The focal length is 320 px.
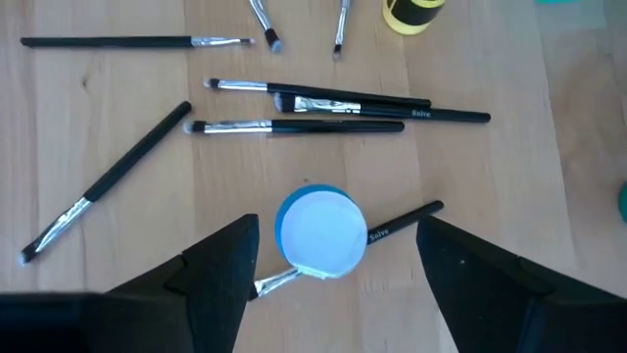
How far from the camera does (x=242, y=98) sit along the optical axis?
7.93 inches

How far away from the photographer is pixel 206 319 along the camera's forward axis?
66 millimetres

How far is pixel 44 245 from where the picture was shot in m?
0.186

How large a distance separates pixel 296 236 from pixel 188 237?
120 millimetres

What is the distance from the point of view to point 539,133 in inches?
8.11

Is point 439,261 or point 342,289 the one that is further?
point 342,289

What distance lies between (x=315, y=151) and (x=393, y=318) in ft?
0.368

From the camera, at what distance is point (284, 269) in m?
0.193

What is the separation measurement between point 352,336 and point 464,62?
189 mm

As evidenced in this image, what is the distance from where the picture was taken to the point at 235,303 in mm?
84

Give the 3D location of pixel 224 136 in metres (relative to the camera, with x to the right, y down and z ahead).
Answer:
(-0.055, -0.023, 0.199)

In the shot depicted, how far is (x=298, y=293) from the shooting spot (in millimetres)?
192

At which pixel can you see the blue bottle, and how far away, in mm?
(320,233), 97 mm

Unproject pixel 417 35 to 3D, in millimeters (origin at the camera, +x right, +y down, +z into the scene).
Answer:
(70, -92, 209)

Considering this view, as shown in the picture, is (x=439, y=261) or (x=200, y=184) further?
(x=200, y=184)

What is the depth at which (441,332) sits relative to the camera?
0.632 feet

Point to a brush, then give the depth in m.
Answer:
(393, 226), 0.192 m

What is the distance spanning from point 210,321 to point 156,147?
15.7cm
